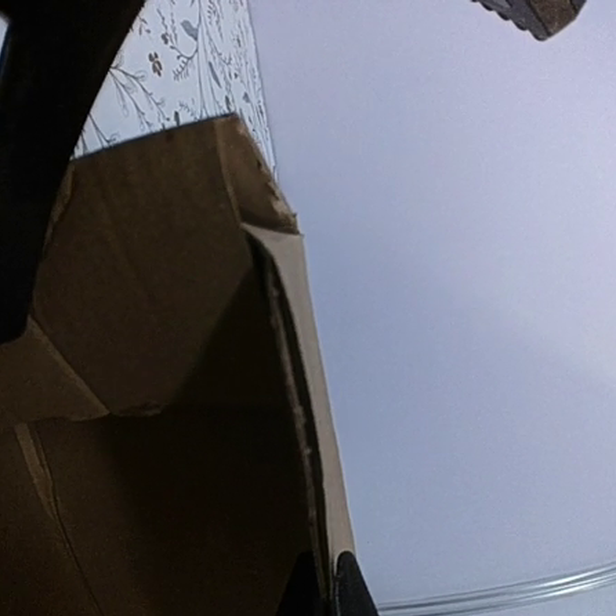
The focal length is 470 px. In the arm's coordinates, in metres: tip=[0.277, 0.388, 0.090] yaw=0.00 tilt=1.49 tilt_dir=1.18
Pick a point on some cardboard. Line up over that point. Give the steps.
Cardboard: pixel (107, 486)
Where the gripper would land: (47, 562)
Offset right in the picture: about -0.001 m
Offset up in the picture: about 0.023 m
Picture right, in the arm's axes = (cos(yaw), sin(yaw)) = (cos(0.00), sin(0.00)) = (1.000, 0.000)
Picture up, in the arm's axes = (-sin(yaw), cos(yaw)) = (0.000, 1.000)
Move = offset right * picture right + offset up * picture up = -0.001 * (1.000, 0.000) + 0.023 * (0.000, 1.000) = (-0.001, 0.023) m
New position = tip + move = (0.277, 0.388) + (-0.001, 0.023) = (0.276, 0.411) m
Distance to move = sqrt((-0.001)^2 + 0.023^2) = 0.023 m
Lined up already (within 0.02 m)? 0.023 >= 0.02, so no
